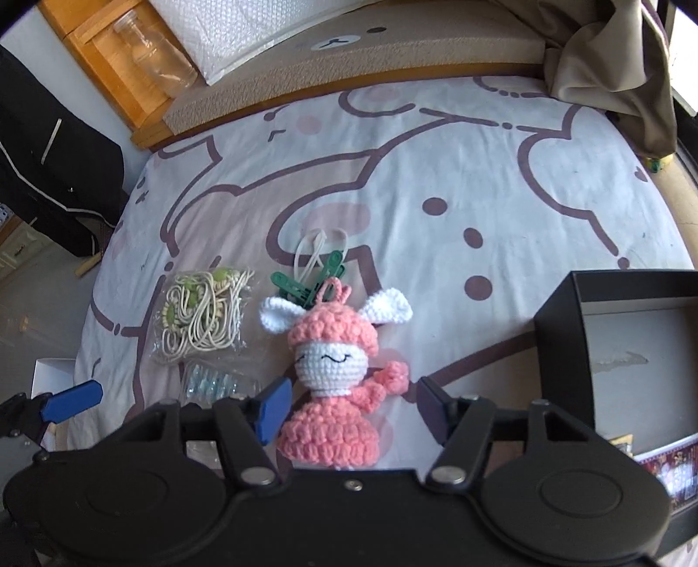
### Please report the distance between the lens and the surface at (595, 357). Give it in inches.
roughly 6.8 in

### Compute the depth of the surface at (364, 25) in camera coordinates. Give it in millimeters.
roughly 341 mm

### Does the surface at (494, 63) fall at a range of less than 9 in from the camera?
no

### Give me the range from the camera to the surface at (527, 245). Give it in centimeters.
roughly 22.1 cm

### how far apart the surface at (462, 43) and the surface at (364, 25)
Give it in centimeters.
roughly 15.3 cm

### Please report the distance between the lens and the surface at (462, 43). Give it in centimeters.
roughly 28.9 cm

